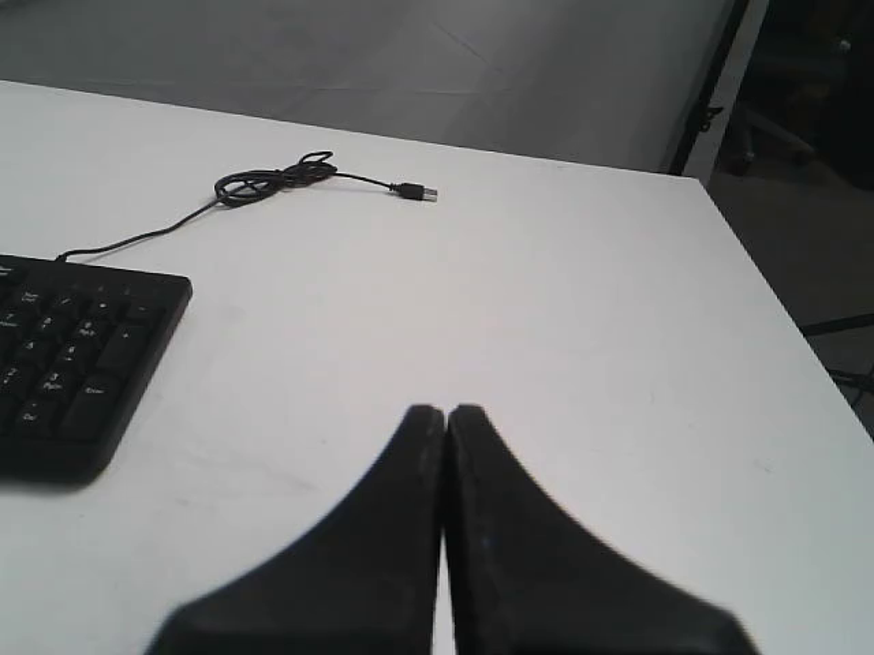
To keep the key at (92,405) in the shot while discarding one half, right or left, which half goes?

right

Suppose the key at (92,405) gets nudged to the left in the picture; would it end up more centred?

no

